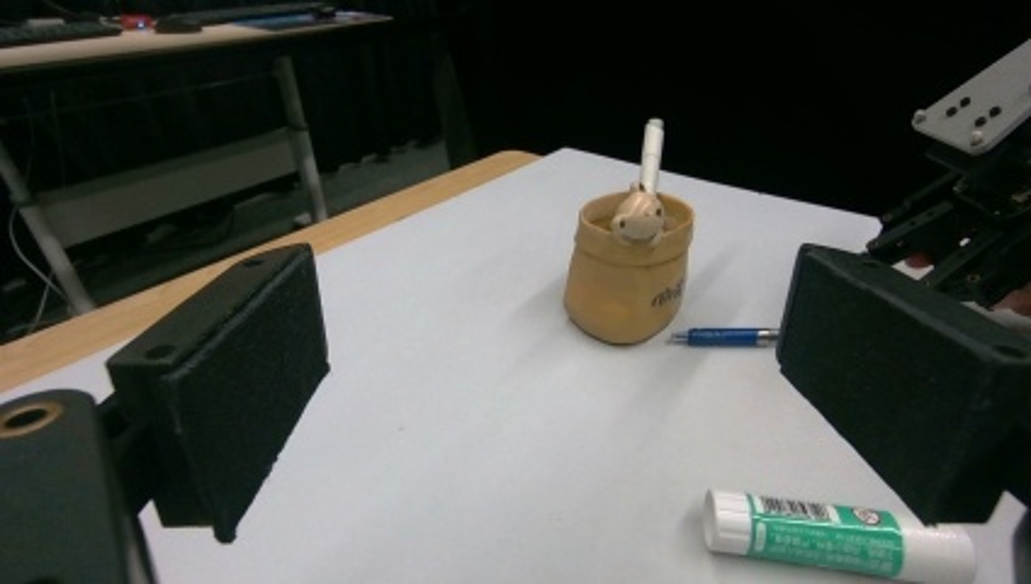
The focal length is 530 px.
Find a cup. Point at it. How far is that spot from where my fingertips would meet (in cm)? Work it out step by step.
Where the fingertips would meet: at (563, 322), depth ≈ 11.2 cm
Cup: at (626, 278), depth ≈ 32.2 cm
Forward = object depth − fingertip depth = 32.2 − 11.2 = 21.0 cm
Right of the fingertips ≈ 5.8 cm
Down from the fingertips ≈ -1.4 cm
Distance = √(forward² + right² + down²) = √(21.0² + 5.8² + (-1.4)²) = 21.8 cm
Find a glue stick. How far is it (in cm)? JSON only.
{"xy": [837, 538], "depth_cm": 20.7}
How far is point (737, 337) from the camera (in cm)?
34.1
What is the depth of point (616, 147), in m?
1.194
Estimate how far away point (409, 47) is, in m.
2.588
